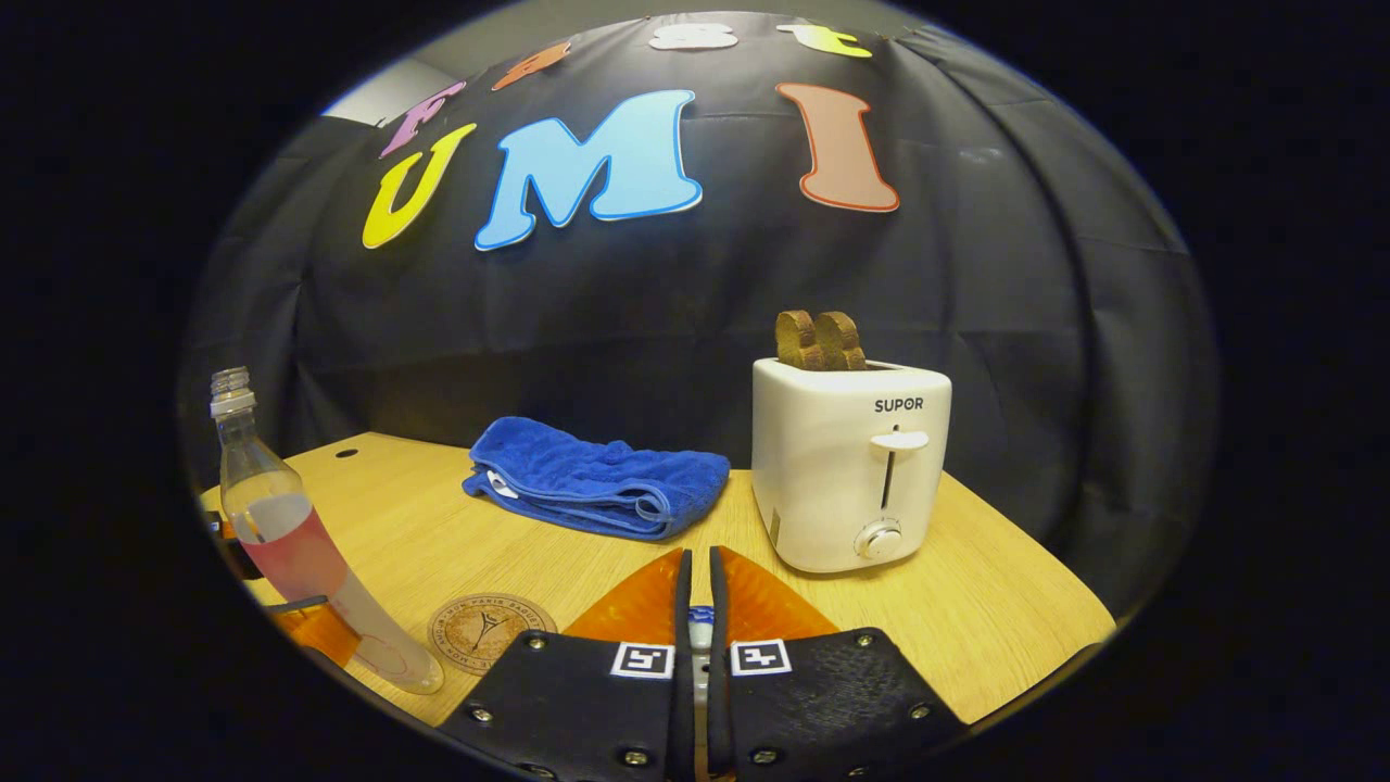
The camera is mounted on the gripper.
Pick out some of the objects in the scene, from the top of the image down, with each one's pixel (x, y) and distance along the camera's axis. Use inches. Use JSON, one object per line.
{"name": "blue letter", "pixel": [639, 140], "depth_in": 13.8}
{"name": "toast slice", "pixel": [836, 335], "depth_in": 10.5}
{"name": "toast slice", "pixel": [798, 347], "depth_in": 10.4}
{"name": "white toaster", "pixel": [847, 466], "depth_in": 7.3}
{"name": "blue towel", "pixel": [538, 470], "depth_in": 14.3}

